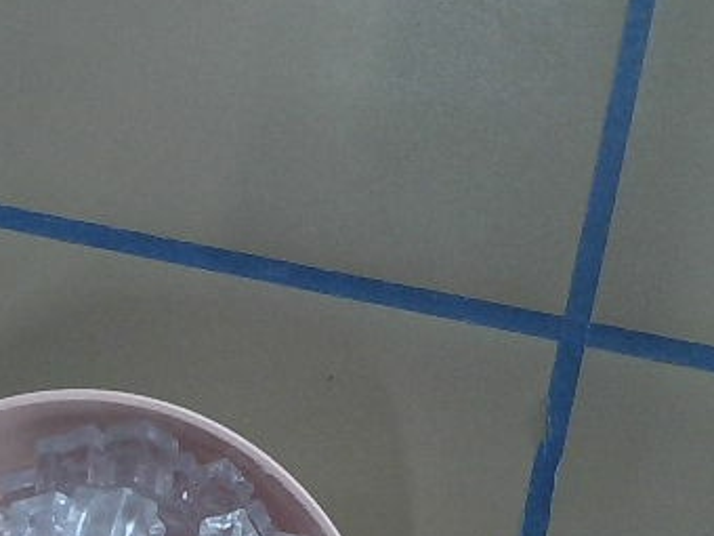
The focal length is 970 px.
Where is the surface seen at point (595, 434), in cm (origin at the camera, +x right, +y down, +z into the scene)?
(9.3, 6.5, 38.8)

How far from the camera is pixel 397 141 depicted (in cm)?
40.8

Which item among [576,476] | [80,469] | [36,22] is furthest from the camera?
[36,22]

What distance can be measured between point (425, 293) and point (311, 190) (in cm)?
6.3

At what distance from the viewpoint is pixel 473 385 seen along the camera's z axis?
392mm

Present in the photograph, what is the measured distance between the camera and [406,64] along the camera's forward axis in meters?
0.413

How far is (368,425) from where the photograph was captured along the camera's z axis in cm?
39.1

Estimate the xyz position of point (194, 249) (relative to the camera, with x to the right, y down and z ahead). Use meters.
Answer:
(-0.068, -0.008, 0.403)

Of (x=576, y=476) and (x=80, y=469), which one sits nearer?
(x=80, y=469)

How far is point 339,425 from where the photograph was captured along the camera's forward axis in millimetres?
391

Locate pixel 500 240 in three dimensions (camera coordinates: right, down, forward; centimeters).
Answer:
(5.7, -1.1, 40.1)

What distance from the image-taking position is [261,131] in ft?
1.346

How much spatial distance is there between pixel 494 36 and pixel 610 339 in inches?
5.20

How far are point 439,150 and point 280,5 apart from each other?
0.093 meters

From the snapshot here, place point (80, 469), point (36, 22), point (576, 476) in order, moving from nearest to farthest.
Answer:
point (80, 469) → point (576, 476) → point (36, 22)

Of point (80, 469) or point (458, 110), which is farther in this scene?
point (458, 110)

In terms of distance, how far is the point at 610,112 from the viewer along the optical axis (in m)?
0.408

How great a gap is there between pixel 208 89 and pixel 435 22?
98mm

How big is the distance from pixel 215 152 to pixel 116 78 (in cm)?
5.5

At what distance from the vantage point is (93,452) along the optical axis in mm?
330

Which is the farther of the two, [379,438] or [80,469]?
[379,438]

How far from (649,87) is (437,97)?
84mm

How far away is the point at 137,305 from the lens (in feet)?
1.313
